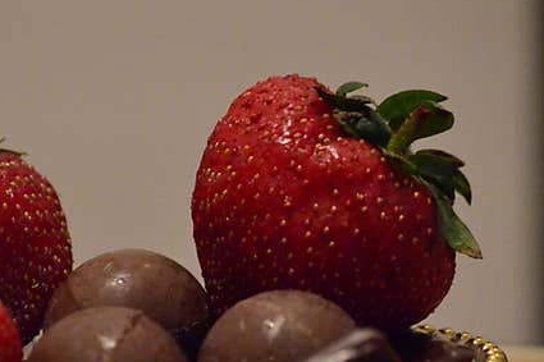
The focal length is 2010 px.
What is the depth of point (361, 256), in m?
0.343
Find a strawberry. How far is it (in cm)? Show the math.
Location: (330, 201)
Edges: (197, 173), (476, 242)
Apparent size = √((476 − 197)² + (242 − 173)²) = 287 px
True size ≈ 5.0 cm
Depth = focal length × true size ÷ apparent size = 2010 × 5.0 ÷ 287 = 35.0 cm
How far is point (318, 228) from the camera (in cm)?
34.3
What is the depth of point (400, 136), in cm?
34.8
